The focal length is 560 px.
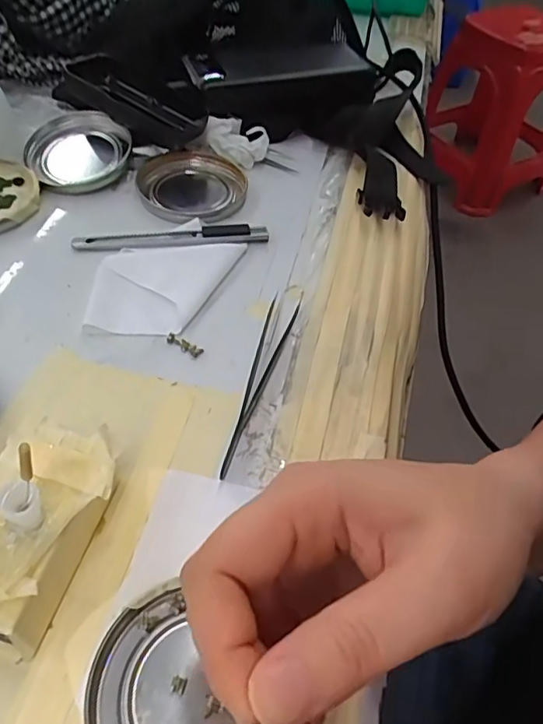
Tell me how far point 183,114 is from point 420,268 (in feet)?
0.713

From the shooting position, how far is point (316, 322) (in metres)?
0.331

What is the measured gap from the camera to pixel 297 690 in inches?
5.29

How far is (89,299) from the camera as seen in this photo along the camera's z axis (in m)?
0.328

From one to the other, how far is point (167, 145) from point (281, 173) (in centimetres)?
8.9

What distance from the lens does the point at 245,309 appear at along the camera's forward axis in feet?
1.101

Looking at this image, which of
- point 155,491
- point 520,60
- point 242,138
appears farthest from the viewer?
point 520,60

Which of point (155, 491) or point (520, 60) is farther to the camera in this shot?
point (520, 60)

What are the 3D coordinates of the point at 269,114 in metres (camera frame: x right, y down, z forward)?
(-0.002, -0.207, 0.467)

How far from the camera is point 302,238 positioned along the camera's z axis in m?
0.387

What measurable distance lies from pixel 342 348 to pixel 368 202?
13.2 centimetres

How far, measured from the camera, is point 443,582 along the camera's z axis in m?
0.149

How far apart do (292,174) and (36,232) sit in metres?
0.193

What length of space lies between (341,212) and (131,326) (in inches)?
6.91

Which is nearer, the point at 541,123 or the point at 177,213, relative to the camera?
the point at 177,213

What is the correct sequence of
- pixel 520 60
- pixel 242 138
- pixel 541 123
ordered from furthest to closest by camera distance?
1. pixel 541 123
2. pixel 520 60
3. pixel 242 138

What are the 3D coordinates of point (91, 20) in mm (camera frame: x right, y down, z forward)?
(-166, -314, 513)

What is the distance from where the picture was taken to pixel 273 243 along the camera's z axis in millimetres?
381

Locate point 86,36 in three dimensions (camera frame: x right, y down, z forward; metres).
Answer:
(-0.171, -0.301, 0.516)

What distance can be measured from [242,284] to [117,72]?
0.233m

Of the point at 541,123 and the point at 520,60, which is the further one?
the point at 541,123

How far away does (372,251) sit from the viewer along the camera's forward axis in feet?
1.215

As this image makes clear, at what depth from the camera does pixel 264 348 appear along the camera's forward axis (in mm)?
320
